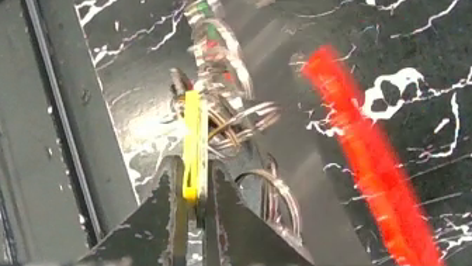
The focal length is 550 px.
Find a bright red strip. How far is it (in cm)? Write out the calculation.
Pixel: (382, 182)
Opposite edges: (353, 172), (394, 152)
Apparent size = sqrt((394 - 353)^2 + (172 - 152)^2) = 46 px
Real size: about 2.7 cm
Distance = focal length * real size / apparent size = 550 * 2.7 / 46 = 32.3 cm
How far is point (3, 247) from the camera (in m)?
0.397
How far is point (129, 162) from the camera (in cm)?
38.7
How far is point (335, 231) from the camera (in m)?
0.337
